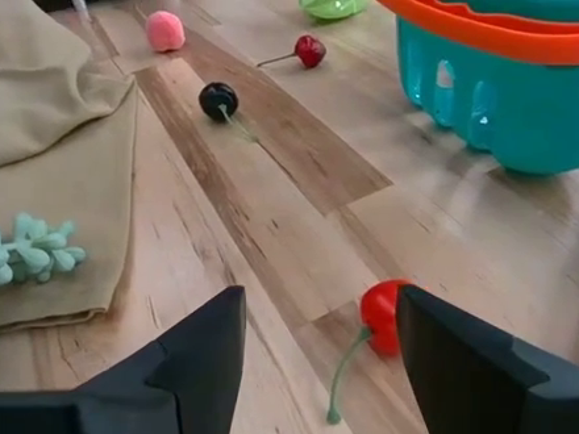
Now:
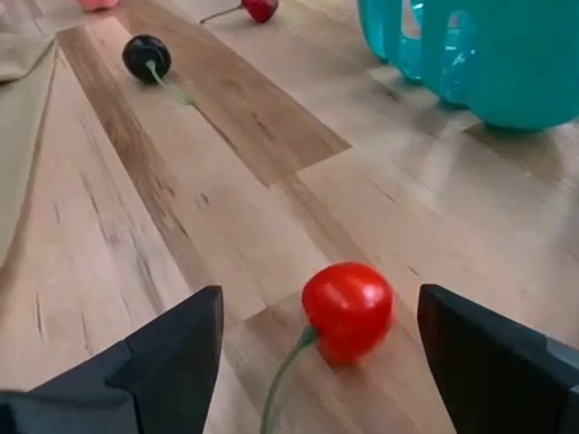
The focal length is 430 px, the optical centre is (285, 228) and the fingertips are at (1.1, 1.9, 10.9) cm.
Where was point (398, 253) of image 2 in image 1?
[432, 273]
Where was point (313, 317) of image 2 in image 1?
[369, 320]
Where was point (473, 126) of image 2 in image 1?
[495, 169]
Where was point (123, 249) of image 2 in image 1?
[212, 263]
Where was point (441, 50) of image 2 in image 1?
[469, 106]
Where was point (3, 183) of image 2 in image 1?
[111, 205]
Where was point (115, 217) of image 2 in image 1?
[203, 236]
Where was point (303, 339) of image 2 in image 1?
[360, 336]
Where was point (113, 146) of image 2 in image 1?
[194, 176]
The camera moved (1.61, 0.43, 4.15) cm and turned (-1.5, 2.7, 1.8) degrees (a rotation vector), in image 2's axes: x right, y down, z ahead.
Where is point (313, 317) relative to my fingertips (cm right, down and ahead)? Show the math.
In image 1: (369, 320)
Lens distortion: small
Corrected for the turn = (369, 320) rotated by (1.5, -2.7, -1.8) degrees = (350, 305)
Parallax in x = 350 − 313 = 37 px
Pixels from centre = 350 − 285 = 65 px
Depth = (focal length × move right − pixels from centre × move ahead) / parallax = (430 × 1.61 − 65 × 4.15) / 37 = (692.3 − 269.75) / 37 = 422.55 / 37 = 11.4 cm
Right of the camera = (x − centre x) × depth / focal length = (313 − 285) × 11.4 / 430 = 0.7 cm
Down from the camera = (y − centre y) × depth / focal length = (317 − 228) × 11.4 / 430 = 2.4 cm
From the fingertips = (right, down, depth) − fingertips = (0.7, 2.4, 11.4) − (1.1, 1.9, 10.9) = (-0.4, 0.5, 0.5) cm
Is that point where the fingertips would close? yes
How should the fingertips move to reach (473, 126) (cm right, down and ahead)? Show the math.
In image 1: (495, 169)
Lens distortion: small
Corrected for the turn = (495, 169) rotated by (1.5, -2.7, -1.8) degrees = (469, 153)
Parallax in y = 153 − 126 = 27 px
Pixels from centre = 153 − 228 = -75 px
Depth = (focal length × move down − pixels from centre × move ahead) / parallax = (430 × 0.43 − (-75) × 4.15) / 27 = (184.9 − (-311.25)) / 27 = 496.15 / 27 = 18.4 cm
Right of the camera = (x − centre x) × depth / focal length = (473 − 285) × 18.4 / 430 = 8.0 cm
Down from the camera = (y − centre y) × depth / focal length = (126 − 228) × 18.4 / 430 = -4.4 cm
From the fingertips = (right, down, depth) − fingertips = (8.0, -4.4, 18.4) − (1.1, 1.9, 10.9) = (6.9, -6.3, 7.5) cm
Is that point where the fingertips would close? no
